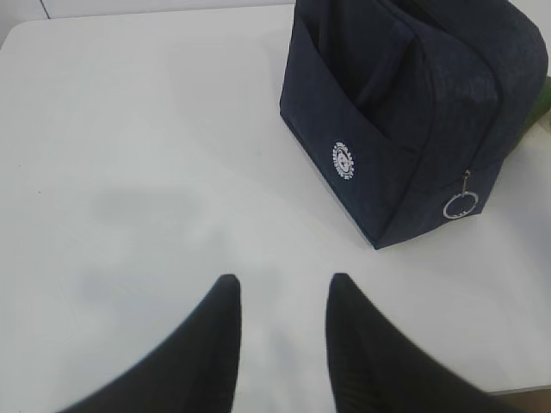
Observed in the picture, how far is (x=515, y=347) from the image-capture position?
1.154ft

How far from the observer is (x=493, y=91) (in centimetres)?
28.3

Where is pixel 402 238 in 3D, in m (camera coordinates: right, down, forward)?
(0.117, 0.043, 0.391)

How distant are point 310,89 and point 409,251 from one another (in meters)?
0.183

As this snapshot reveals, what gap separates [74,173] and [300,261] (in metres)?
0.268

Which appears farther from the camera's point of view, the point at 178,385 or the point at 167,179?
the point at 167,179

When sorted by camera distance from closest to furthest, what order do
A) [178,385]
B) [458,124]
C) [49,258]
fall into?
[178,385], [458,124], [49,258]

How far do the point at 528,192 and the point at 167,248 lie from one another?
14.77 inches

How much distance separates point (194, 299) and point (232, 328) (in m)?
0.291

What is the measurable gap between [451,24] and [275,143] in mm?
236

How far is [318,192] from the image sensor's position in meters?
0.450

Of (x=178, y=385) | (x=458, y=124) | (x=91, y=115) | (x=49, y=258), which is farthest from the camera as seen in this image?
(x=91, y=115)

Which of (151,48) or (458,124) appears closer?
(458,124)

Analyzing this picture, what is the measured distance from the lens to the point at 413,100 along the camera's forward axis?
0.294 m

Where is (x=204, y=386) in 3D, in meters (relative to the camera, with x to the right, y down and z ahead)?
(-0.011, 0.031, 0.068)

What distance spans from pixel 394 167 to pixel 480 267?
0.491 feet

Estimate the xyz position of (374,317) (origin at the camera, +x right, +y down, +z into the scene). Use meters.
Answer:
(0.022, 0.027, 0.094)

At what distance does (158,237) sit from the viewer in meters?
0.418

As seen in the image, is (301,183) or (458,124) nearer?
(458,124)

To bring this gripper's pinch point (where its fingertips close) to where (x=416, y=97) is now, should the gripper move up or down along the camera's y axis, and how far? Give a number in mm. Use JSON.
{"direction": "up", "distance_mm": 97}

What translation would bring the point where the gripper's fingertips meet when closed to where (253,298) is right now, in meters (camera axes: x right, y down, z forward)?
(-0.022, 0.063, 0.258)

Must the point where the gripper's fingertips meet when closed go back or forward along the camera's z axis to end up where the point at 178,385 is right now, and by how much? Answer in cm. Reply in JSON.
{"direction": "back", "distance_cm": 5.3}

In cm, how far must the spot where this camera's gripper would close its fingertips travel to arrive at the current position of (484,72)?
23.8

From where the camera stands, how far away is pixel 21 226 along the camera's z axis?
1.402 feet

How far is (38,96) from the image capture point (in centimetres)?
54.6

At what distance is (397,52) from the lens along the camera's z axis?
294mm

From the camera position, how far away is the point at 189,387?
0.219 feet
